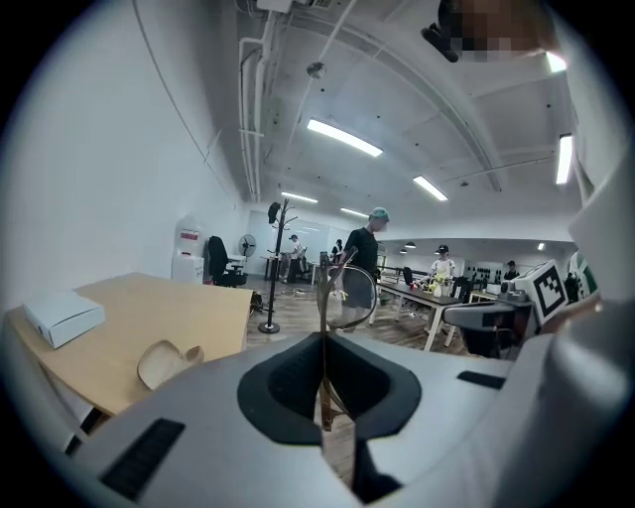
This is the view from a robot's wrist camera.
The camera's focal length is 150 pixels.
Is pixel (249, 225) nearer than 6.7 m to the camera or not? Answer yes or no.
=> Yes
Is pixel (282, 170) nearer than 2 m to the camera or not? Answer yes or no.
=> No
Is pixel (437, 192) nearer than 1 m to the camera or not? Answer yes or no.
=> No
Is pixel (313, 218) nearer than 4 m to the camera or not? Answer yes or no.
=> No
